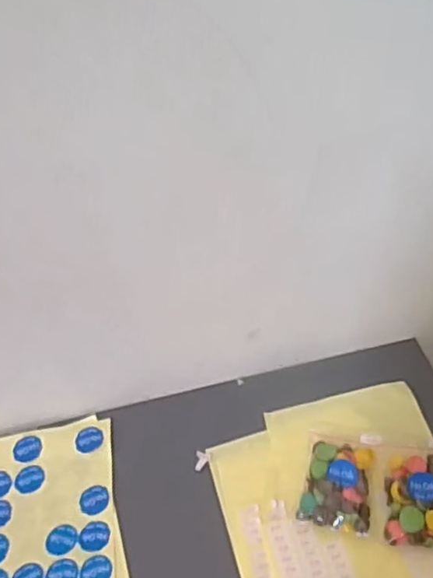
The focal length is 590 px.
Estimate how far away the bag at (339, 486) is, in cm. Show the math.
Opposite edges: (349, 443), (331, 528)
True span: about 8.4 cm
Apparent span = sqrt((349 - 331)^2 + (528 - 443)^2) = 87 px
Depth = focal length * true span / apparent span = 590 * 8.4 / 87 = 57.0 cm
